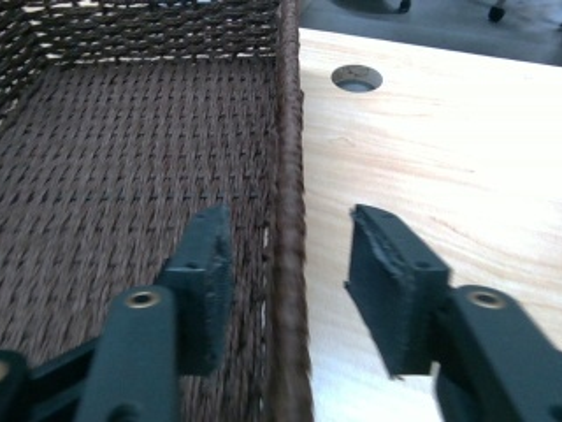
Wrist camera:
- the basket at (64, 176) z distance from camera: 26.9 centimeters.
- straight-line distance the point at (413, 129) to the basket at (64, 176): 27.9 centimeters.
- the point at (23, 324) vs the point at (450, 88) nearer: The point at (23, 324).
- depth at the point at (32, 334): 19.5 centimeters.
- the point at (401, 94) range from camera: 36.0 centimeters.
